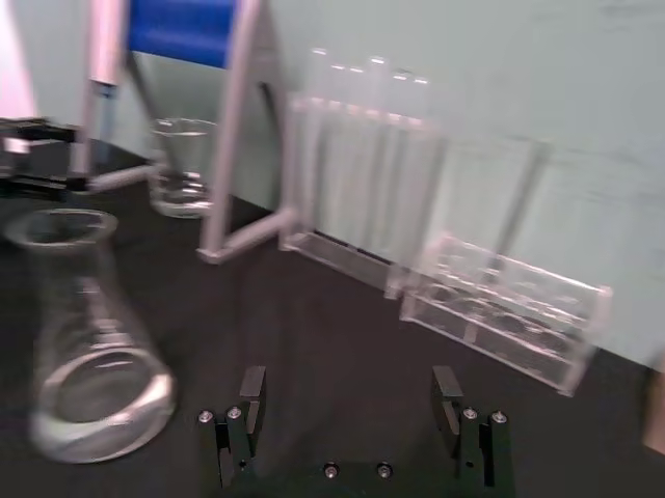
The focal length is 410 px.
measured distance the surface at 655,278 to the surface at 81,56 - 0.947 m
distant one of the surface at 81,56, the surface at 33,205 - The surface at 81,56
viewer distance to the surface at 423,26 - 0.391 m
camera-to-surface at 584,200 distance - 0.364 m
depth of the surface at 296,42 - 0.482 m
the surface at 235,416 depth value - 0.137 m
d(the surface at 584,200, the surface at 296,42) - 0.356 m
